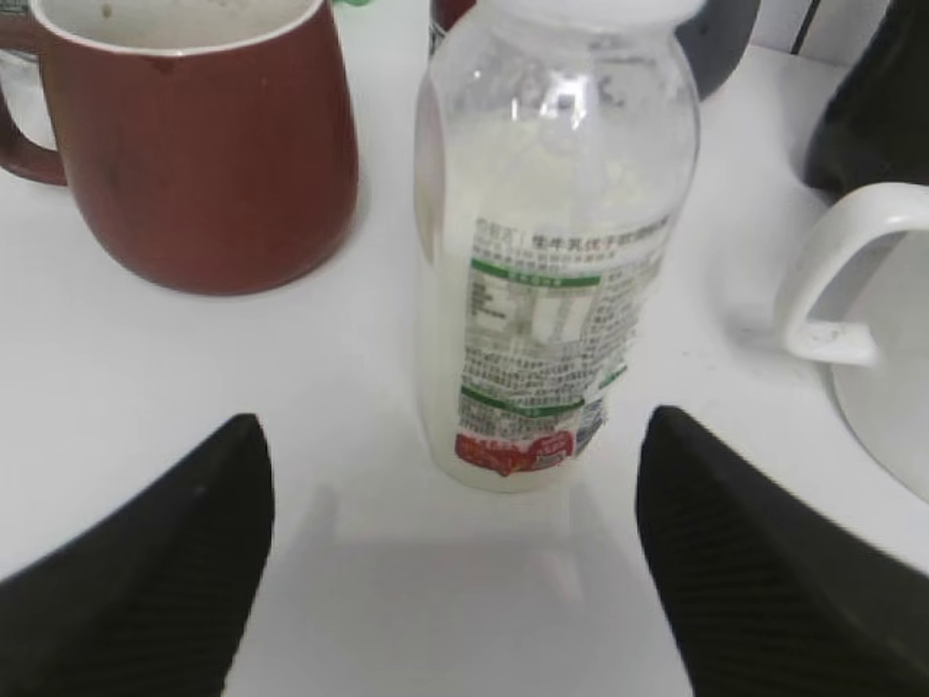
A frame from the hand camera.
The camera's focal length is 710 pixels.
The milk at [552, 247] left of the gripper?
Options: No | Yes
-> No
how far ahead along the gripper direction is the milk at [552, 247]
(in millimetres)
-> 18 mm
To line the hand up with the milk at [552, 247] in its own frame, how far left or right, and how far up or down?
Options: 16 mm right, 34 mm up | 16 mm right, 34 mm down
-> 16 mm right, 34 mm up
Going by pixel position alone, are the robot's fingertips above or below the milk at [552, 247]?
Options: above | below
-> below
